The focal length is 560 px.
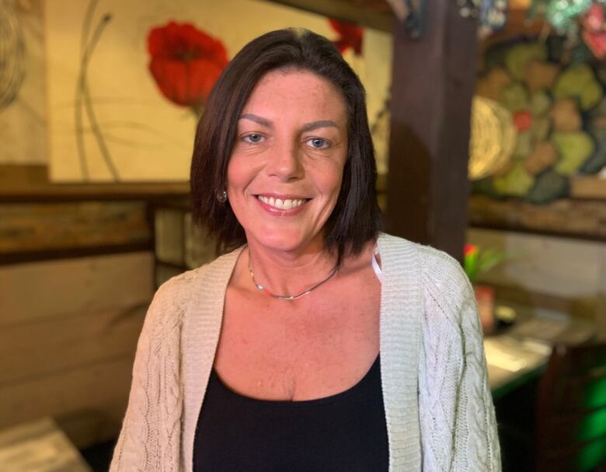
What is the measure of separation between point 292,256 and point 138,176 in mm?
1952

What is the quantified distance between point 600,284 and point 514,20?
5.96 ft

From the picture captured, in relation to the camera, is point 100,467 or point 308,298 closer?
point 308,298

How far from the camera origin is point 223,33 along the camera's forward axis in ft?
9.70

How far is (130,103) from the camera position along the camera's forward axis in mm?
2736

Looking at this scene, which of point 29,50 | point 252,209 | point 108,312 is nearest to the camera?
point 252,209

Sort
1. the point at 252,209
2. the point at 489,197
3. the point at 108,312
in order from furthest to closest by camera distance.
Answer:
the point at 489,197
the point at 108,312
the point at 252,209

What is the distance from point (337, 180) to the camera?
3.26 ft

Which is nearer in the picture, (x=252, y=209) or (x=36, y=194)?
(x=252, y=209)

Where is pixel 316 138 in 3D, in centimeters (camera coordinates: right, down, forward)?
(2, -17, 95)

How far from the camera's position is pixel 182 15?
2.82 metres

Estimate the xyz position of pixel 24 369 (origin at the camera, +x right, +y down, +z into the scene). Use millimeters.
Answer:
(-1362, 653, 2719)

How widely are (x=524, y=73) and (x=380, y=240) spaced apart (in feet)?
11.3

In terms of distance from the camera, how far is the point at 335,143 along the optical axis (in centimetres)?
97

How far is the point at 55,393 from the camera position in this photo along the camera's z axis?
112 inches

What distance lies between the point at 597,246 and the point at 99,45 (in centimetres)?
322

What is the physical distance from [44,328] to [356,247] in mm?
2191

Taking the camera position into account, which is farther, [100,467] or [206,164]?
[100,467]

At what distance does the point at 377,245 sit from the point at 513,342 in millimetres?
1719

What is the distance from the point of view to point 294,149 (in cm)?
93

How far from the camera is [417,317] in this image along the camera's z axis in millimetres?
987

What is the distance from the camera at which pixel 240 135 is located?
0.96 metres

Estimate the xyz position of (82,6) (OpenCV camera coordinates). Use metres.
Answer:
(-1.00, -1.04, 2.52)
